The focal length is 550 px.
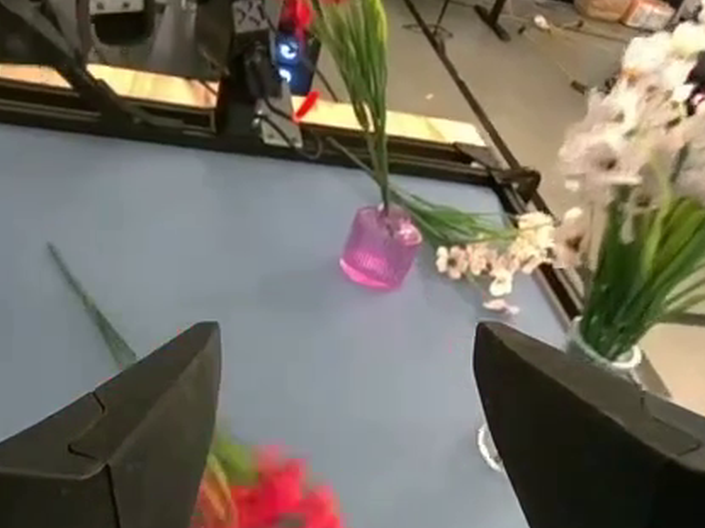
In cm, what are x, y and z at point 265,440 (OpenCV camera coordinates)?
(-6.5, 13.2, 40.9)

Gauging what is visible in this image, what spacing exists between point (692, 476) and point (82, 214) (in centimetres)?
56.1

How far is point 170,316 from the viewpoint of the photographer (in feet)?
1.53

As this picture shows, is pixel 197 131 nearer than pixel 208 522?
No

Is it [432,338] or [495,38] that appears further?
[495,38]

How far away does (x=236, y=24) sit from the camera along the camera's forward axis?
0.57 meters

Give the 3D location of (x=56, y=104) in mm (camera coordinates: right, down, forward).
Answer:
(-356, -192, 630)

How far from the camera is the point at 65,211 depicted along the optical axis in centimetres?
52.2

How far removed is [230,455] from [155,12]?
34.5 cm

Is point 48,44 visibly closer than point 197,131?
Yes

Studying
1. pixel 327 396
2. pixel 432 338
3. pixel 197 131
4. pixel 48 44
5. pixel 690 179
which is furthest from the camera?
pixel 197 131

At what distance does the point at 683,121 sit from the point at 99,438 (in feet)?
0.89

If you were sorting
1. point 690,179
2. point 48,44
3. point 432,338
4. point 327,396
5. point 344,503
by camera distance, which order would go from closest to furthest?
1. point 690,179
2. point 48,44
3. point 344,503
4. point 327,396
5. point 432,338

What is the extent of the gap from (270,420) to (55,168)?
1.210ft

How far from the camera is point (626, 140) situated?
9.58 inches

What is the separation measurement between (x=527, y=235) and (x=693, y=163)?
1.141 ft

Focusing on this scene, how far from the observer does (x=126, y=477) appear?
2.28 inches

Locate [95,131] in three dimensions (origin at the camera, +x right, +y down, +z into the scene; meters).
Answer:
(-0.304, -0.157, 0.626)

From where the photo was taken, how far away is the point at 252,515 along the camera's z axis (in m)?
0.36

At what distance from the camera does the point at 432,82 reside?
3.21 meters

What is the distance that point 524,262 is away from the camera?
61.7 cm

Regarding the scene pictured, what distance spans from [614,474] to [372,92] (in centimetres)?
43.0

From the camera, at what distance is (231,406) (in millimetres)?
421
